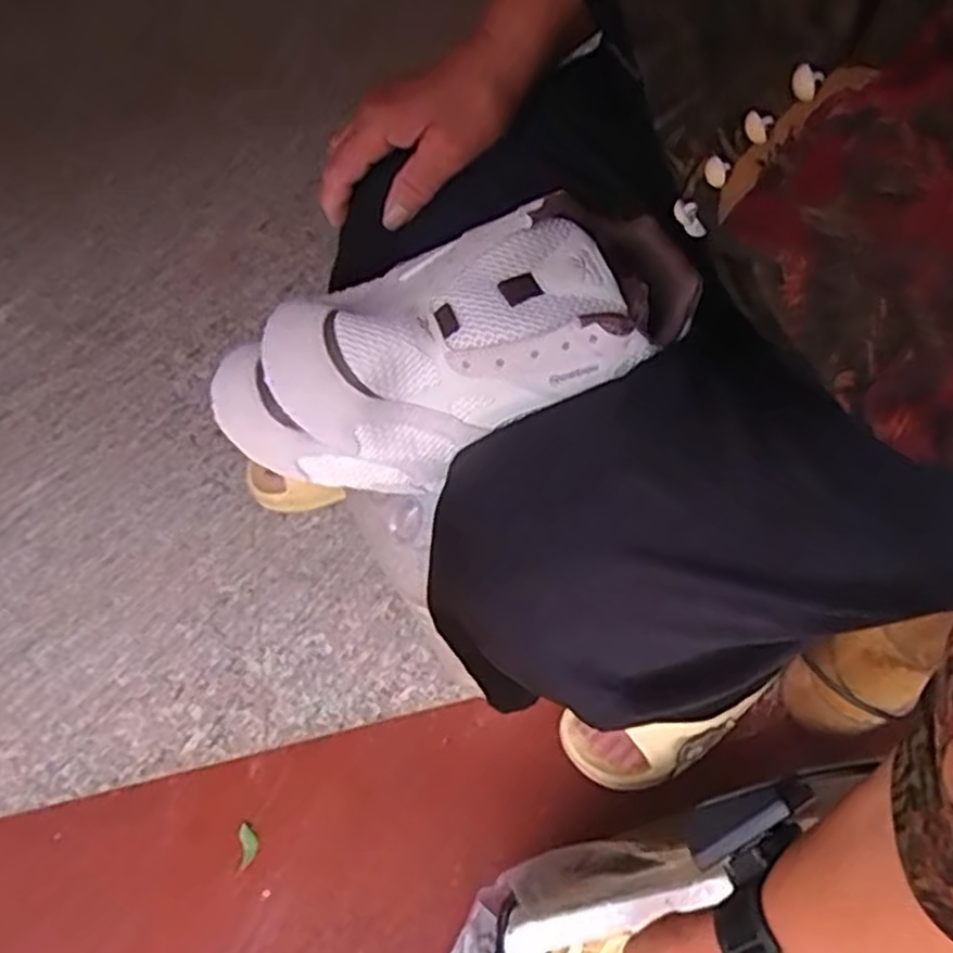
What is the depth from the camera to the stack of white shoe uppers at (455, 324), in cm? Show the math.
Opposite edges: (226, 439), (683, 252)
Physical size parallel to the image plane ≈ 26.0 cm
Size in pixels = √((683 − 226)² + (439 − 252)²) = 494 px
Focal length ≈ 790 px
Distance = focal length × physical size / size in pixels = 790 × 26.0 / 494 = 41.6 cm
